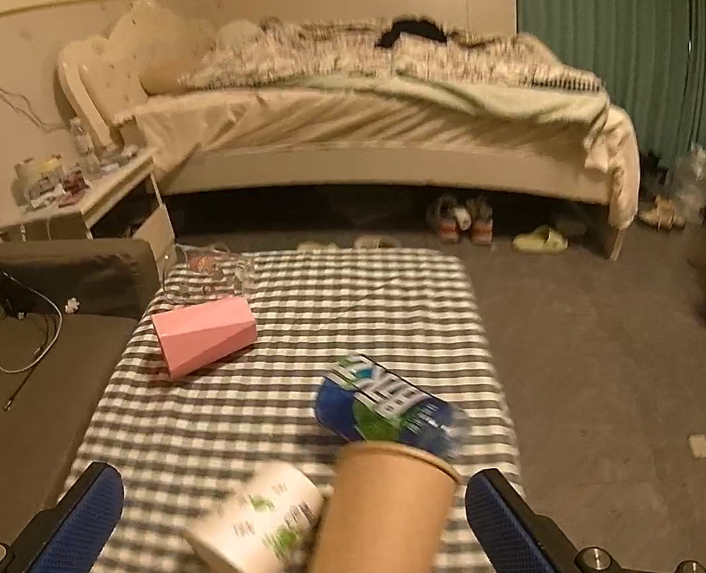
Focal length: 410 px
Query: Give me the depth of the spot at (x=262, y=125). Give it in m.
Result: The camera is 1.333m from the spot at (x=262, y=125).
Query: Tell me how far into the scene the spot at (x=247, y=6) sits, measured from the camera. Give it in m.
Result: Estimated at 2.254m.
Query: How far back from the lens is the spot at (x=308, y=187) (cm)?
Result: Roughly 184.8cm from the viewpoint.
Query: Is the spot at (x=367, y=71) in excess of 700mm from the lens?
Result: yes
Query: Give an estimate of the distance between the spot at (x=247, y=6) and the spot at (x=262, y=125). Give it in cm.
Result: Straight line: 167.9cm.
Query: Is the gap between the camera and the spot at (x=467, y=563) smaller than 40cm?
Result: yes
